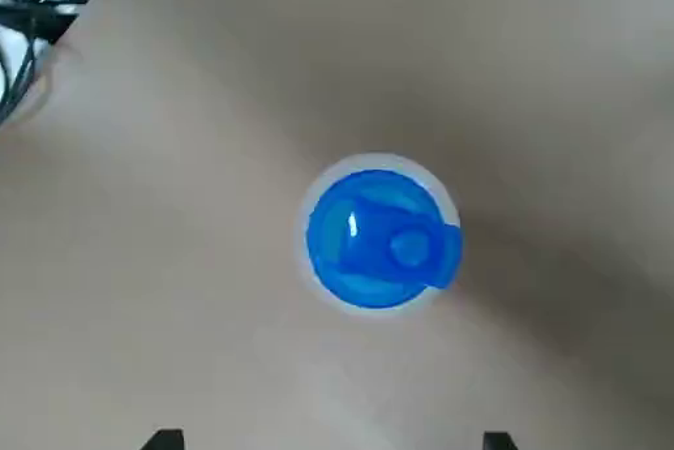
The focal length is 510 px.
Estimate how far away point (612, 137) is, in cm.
44.5
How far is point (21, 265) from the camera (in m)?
0.482
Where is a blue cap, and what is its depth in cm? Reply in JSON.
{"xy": [382, 243], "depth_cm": 21.3}
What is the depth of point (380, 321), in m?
0.472
